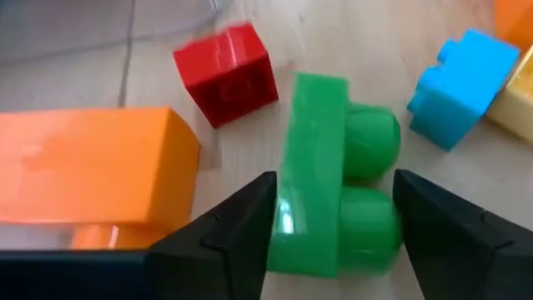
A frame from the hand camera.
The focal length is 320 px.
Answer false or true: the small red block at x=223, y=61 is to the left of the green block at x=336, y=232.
True
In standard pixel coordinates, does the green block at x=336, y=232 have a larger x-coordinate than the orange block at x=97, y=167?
Yes
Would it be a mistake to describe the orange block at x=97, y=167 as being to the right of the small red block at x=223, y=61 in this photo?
Yes
